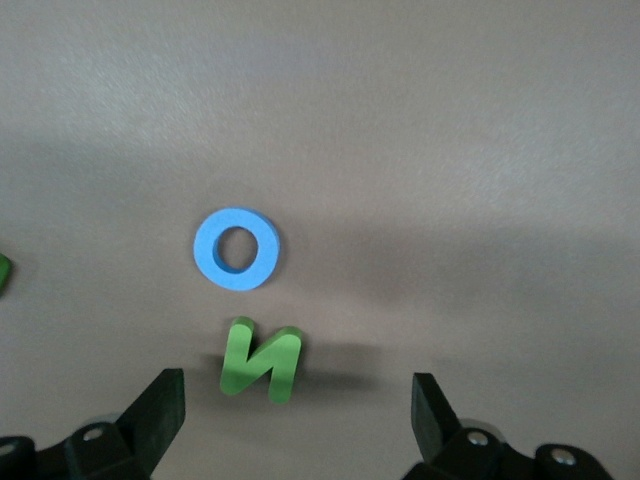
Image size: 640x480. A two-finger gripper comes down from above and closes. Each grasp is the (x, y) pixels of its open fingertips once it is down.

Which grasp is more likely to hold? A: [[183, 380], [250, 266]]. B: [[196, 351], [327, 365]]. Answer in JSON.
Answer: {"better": "B", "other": "slips"}

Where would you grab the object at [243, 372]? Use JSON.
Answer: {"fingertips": [[200, 347], [321, 369]]}

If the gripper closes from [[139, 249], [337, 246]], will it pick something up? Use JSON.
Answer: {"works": true}

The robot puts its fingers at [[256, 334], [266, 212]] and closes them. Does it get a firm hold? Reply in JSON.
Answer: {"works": false, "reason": "blocked"}

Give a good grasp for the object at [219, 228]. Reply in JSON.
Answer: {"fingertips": [[188, 197], [285, 295]]}

